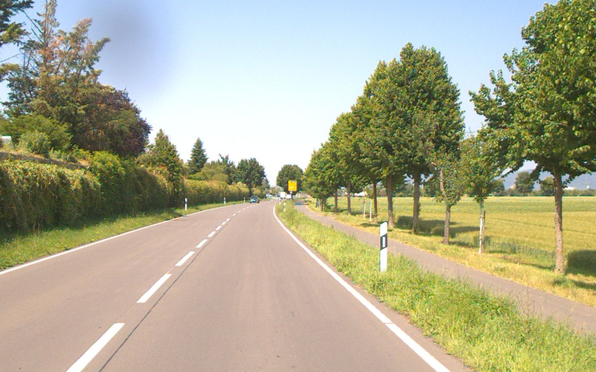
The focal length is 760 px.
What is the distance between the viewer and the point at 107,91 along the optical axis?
39.9m

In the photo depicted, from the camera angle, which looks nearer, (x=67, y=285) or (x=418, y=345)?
(x=418, y=345)

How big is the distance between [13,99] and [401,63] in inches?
898

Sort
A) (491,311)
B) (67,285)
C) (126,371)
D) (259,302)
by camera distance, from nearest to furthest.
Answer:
(126,371)
(491,311)
(259,302)
(67,285)

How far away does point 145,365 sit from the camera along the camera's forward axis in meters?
6.88

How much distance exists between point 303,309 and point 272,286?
2831mm

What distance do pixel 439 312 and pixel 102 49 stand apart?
34.3 m

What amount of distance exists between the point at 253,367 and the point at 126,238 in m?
20.1

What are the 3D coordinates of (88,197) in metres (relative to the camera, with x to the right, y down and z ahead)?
(-8.93, 0.48, 32.19)

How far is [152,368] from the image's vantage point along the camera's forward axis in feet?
22.3

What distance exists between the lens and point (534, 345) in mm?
7551

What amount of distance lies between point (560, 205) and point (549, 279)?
4.30m

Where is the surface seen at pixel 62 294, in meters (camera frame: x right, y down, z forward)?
(-3.66, 1.61, 11.70)

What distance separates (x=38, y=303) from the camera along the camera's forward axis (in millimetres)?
10750

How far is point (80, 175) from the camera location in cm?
3122

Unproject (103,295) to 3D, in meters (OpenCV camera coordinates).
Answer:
(-2.99, 1.61, 11.56)

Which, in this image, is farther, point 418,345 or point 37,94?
point 37,94

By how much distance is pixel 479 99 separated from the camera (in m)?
25.3

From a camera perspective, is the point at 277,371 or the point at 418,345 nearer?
the point at 277,371

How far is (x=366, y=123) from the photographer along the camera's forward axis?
5577cm

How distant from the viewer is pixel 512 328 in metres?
8.01

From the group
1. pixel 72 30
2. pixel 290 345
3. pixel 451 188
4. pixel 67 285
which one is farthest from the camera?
pixel 72 30

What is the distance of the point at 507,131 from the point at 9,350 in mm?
18902
